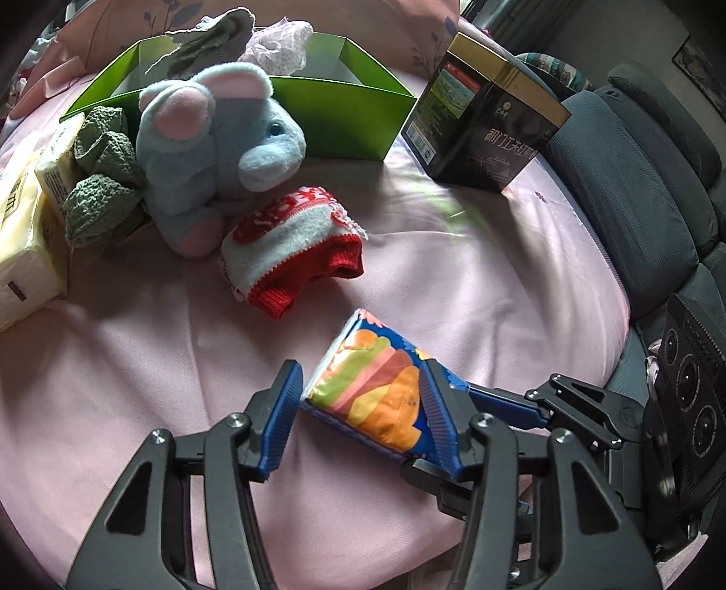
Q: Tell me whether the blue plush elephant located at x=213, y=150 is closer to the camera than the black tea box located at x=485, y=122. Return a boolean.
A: true
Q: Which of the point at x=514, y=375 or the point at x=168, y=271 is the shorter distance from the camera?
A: the point at x=168, y=271
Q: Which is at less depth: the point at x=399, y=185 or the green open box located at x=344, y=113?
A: the green open box located at x=344, y=113
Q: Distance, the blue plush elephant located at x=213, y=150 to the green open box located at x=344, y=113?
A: 11.0 cm
